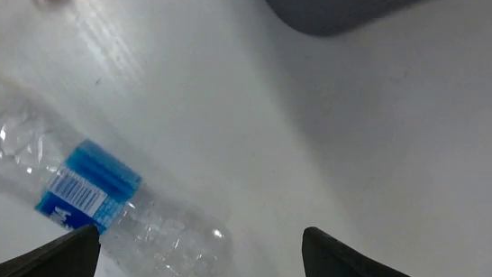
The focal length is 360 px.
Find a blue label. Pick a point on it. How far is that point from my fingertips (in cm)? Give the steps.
Where the fingertips would meet: pixel (198, 234), depth ~ 14.9 cm
Blue label: pixel (89, 190), depth ~ 20.8 cm
Forward = object depth - fingertip depth = 20.8 - 14.9 = 5.9 cm
Right of the fingertips ~ -6.7 cm
Down from the fingertips ~ -1.8 cm
Total distance = sqrt(forward**2 + right**2 + down**2) = sqrt(5.9**2 + (-6.7)**2 + (-1.8)**2) = 9.1 cm
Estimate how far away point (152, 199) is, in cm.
27.2
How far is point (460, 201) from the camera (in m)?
0.321
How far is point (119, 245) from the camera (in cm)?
27.3
